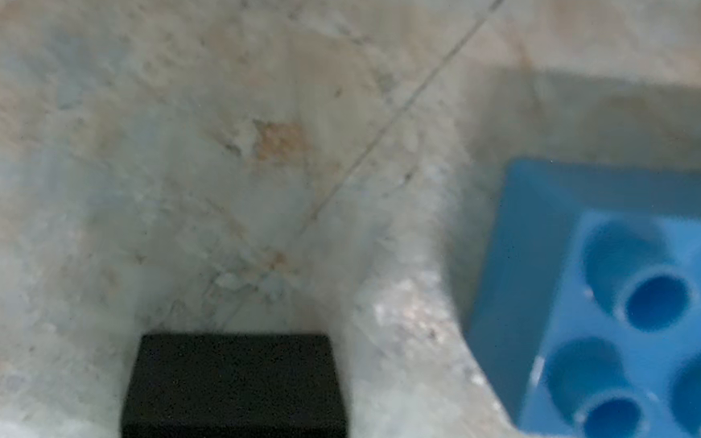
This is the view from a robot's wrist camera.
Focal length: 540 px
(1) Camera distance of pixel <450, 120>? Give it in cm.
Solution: Approx. 8.5 centimeters
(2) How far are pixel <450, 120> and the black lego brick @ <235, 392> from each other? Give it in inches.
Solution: Approx. 2.0 inches
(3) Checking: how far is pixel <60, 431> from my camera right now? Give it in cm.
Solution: Approx. 9.5 centimeters
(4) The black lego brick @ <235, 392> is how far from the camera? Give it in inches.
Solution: Approx. 3.3 inches
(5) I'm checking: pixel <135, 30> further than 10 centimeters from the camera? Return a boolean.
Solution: False
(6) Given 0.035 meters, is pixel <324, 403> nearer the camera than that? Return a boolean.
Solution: False
